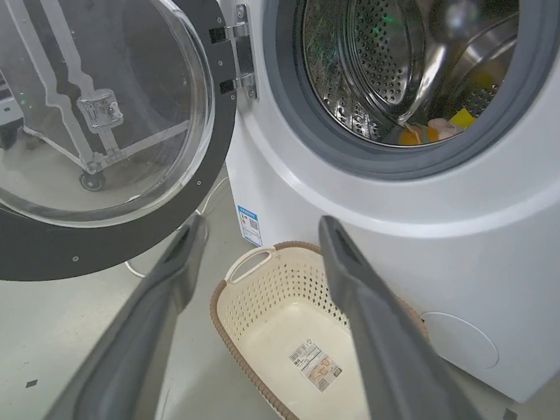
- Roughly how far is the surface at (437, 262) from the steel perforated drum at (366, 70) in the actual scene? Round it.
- 21 inches
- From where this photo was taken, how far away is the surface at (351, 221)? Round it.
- 19 inches
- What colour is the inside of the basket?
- Cream
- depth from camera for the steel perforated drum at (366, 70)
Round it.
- 29 inches
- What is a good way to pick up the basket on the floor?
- Grip it by its handle or rim
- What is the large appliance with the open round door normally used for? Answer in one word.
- Laundry
